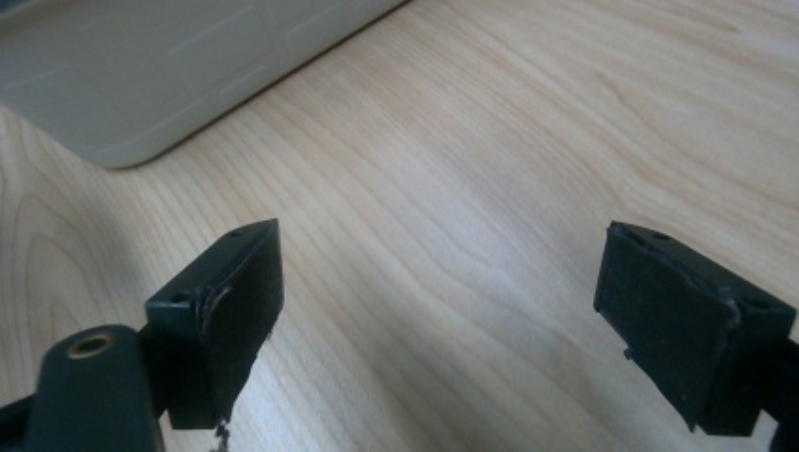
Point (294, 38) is 0.7 inches above the work surface.
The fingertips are 1.0 inches off the work surface.
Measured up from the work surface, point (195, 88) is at 0.8 inches.
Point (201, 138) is 0.0 inches above the work surface.
